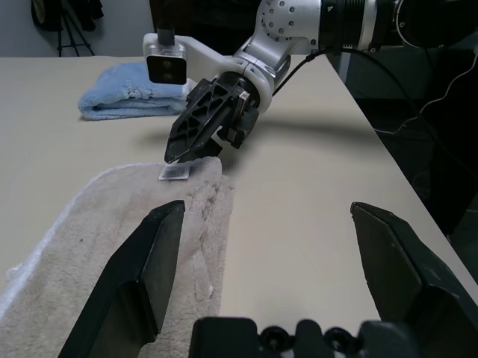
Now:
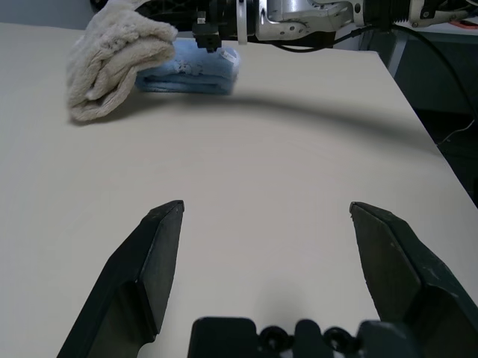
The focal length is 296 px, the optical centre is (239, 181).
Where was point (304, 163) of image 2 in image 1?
[259, 179]
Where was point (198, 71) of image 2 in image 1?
[148, 94]
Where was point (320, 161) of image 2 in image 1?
[275, 175]
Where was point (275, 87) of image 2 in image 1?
hidden
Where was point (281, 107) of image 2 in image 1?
hidden
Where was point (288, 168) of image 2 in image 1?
[244, 187]
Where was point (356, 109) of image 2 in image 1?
[308, 116]
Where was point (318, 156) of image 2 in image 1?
[273, 170]
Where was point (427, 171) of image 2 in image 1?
[377, 173]
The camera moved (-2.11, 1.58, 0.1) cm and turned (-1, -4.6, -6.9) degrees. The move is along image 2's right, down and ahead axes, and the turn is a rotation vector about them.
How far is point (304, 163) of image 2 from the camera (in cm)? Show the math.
Match in image 1: (259, 179)
Lens distortion: small
Without the rotation = (259, 179) rotated by (1, 4.6, 6.9) degrees = (283, 178)
Parallax in x = 283 - 304 = -21 px
Pixels from centre = 283 - 239 = 44 px
Depth = (focal length · move right - pixels from centre · move ahead) / parallax = (296 · (-2.11) - 44 · 0.1) / (-21) = (-624.56 - 4.4) / (-21) = -628.96 / (-21) = 30.0 cm
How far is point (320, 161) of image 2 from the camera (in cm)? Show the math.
Match in image 1: (275, 175)
Lens distortion: small
Without the rotation = (275, 175) rotated by (1, 4.6, 6.9) degrees = (300, 176)
Parallax in x = 300 - 320 = -20 px
Pixels from centre = 300 - 239 = 61 px
Depth = (focal length · move right - pixels from centre · move ahead) / parallax = (296 · (-2.11) - 61 · 0.1) / (-20) = (-624.56 - 6.1) / (-20) = -630.66 / (-20) = 31.5 cm
